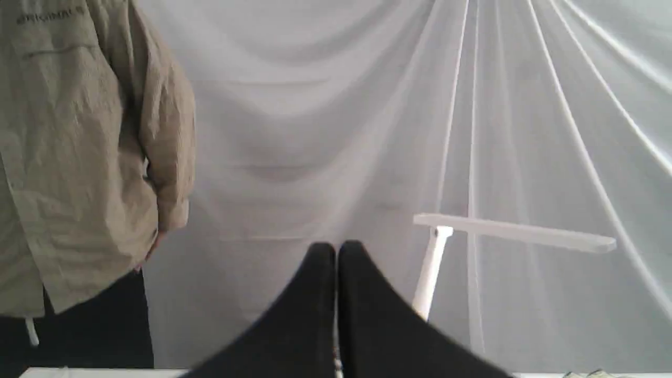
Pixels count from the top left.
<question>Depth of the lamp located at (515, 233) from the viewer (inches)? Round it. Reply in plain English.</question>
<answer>The z-distance from the camera to the lamp located at (515, 233) is 24in.</answer>
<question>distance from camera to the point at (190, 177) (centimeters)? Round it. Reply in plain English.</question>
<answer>From the lens, the point at (190, 177) is about 122cm away.</answer>
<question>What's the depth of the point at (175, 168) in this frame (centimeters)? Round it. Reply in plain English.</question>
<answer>The point at (175, 168) is at a depth of 115cm.</answer>
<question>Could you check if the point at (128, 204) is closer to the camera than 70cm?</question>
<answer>no</answer>
